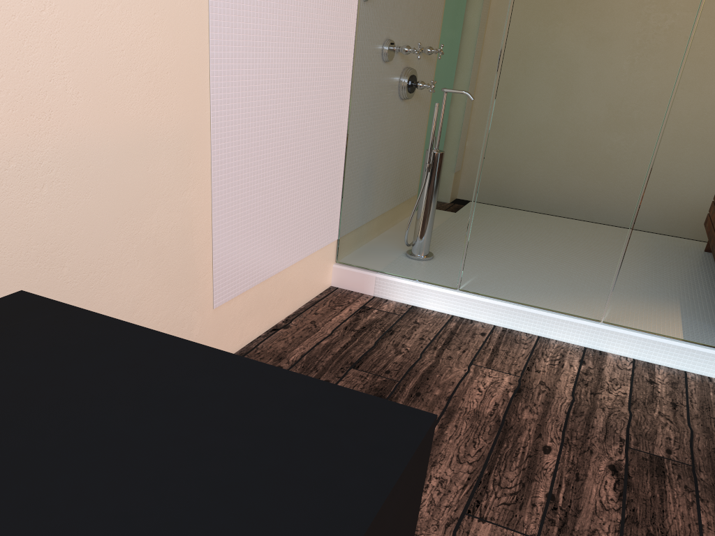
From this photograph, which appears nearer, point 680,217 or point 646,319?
point 680,217

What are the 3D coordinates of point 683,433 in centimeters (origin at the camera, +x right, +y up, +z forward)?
(120, -52, 228)

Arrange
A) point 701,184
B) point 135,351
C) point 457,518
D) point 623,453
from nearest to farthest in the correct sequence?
point 135,351 → point 457,518 → point 623,453 → point 701,184

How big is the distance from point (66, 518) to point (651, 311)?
2614mm

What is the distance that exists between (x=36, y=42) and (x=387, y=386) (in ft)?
5.31

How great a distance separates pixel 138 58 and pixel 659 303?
7.41ft

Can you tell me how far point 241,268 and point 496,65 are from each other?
1366mm

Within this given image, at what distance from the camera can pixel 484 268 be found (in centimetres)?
295

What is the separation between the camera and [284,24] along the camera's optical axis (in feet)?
7.45

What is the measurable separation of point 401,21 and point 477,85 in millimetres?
437

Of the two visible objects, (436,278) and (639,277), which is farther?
(436,278)

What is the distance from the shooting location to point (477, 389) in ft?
8.05

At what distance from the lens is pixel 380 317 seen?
118 inches

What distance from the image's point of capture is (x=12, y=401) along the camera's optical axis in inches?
32.1

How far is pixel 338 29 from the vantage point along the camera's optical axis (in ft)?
8.73

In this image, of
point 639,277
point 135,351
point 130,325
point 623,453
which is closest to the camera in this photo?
point 135,351

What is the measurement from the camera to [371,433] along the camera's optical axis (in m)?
0.82

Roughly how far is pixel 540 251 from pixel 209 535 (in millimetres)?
2423

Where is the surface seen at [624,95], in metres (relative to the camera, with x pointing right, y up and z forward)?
(1.06, 0.78, 2.45)

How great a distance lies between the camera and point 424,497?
187cm

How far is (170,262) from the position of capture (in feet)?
6.60

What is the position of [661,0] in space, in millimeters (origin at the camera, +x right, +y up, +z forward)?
(1130, 1087, 2299)
